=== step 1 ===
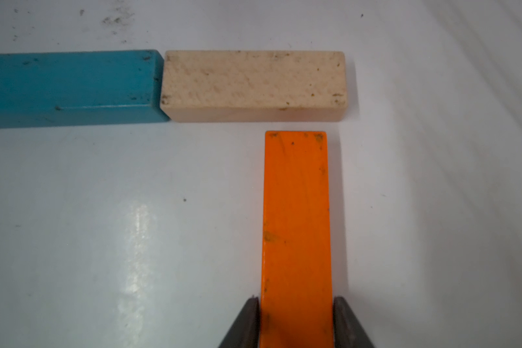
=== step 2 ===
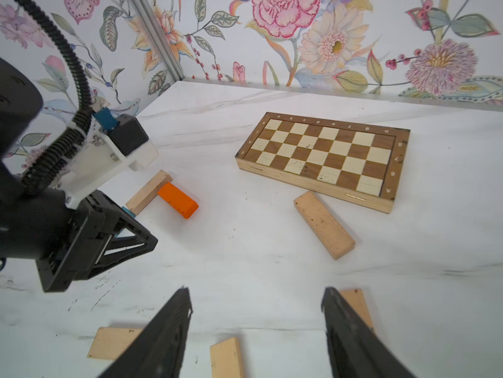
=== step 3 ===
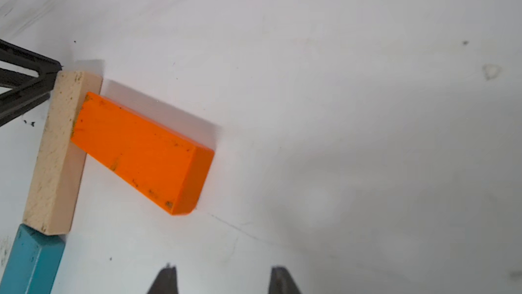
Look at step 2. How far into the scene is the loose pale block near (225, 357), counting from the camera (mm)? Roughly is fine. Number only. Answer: 213
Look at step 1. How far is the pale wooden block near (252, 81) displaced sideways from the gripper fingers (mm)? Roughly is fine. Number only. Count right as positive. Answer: -21
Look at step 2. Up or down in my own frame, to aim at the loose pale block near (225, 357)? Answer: down
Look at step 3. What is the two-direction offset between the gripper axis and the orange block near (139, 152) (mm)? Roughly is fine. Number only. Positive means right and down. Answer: -37, -4
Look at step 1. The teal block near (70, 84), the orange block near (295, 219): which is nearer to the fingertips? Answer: orange block
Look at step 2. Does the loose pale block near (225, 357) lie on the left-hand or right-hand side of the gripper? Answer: left
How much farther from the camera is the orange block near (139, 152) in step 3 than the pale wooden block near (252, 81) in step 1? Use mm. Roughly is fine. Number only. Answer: 42
